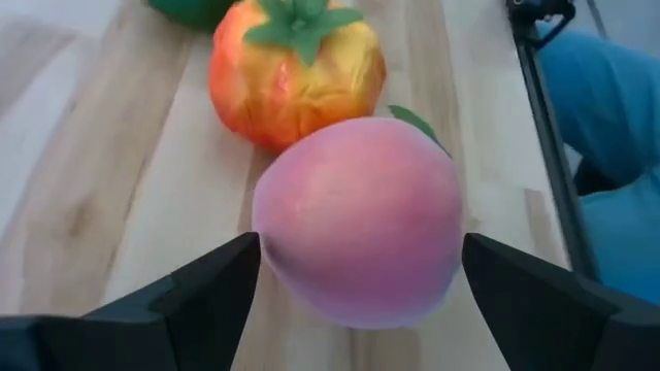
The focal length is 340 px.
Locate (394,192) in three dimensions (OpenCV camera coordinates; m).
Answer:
(0.018, 0.001, 0.098)

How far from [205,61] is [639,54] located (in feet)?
2.196

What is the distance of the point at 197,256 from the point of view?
145 millimetres

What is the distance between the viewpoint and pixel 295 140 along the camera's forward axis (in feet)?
0.461

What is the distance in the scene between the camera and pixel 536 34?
0.276 meters

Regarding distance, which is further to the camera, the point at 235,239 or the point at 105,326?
the point at 235,239

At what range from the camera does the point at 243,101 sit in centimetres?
13.5

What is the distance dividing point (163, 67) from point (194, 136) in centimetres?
4.6

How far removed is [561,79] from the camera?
52.8 cm

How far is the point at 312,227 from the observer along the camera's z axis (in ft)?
0.321

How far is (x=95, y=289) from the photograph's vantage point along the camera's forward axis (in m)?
0.130

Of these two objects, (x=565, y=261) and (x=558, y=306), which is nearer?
(x=558, y=306)

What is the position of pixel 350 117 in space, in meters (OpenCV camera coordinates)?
(0.007, -0.029, 0.137)

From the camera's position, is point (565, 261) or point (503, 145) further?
point (503, 145)

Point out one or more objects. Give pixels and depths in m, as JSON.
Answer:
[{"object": "pink peach", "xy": [360, 232], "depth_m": 0.096}]

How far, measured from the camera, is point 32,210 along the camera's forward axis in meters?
0.135

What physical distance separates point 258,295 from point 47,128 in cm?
12.1

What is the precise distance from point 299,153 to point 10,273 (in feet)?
0.393
